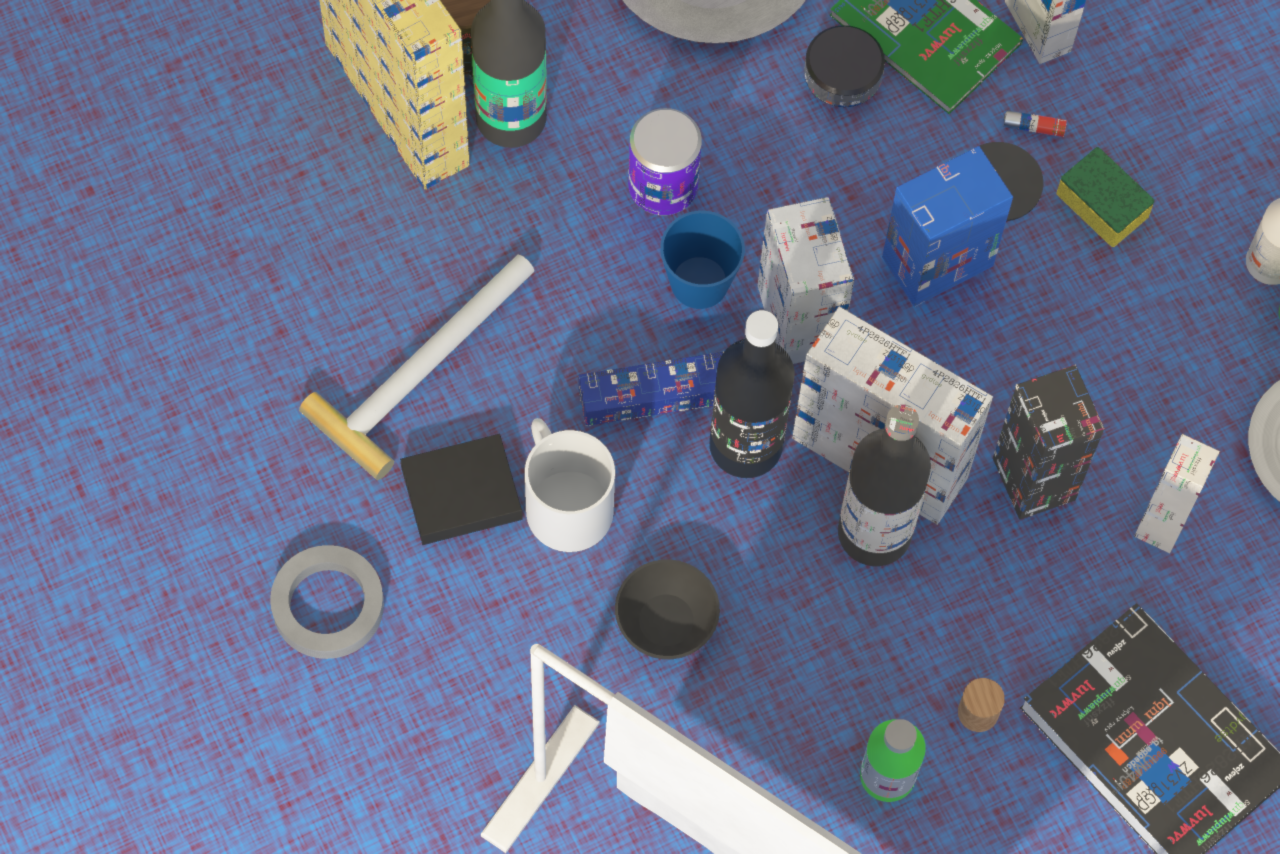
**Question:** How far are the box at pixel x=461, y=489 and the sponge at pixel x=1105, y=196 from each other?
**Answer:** 75 cm

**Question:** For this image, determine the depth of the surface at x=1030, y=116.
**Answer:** 350 cm

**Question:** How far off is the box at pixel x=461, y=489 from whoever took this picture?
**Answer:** 332 cm

